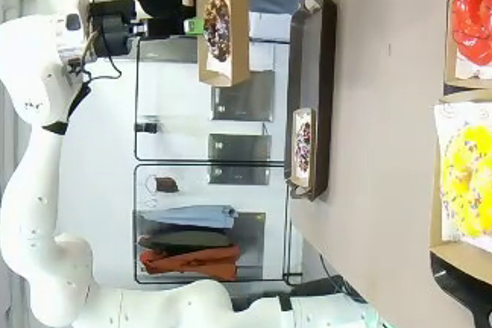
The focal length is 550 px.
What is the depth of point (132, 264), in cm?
439.5
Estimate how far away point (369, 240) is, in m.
0.778
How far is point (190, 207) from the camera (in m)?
4.412
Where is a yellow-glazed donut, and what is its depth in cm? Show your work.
Position in the image: (476, 160)
Opposite edges: (472, 236), (479, 125)
Apparent span = sqrt((479 - 472)**2 + (236 - 125)**2) = 111 px
Real span ~ 9.2 cm
Distance = focal length * real span / apparent span = 550 * 9.2 / 111 = 45.6 cm
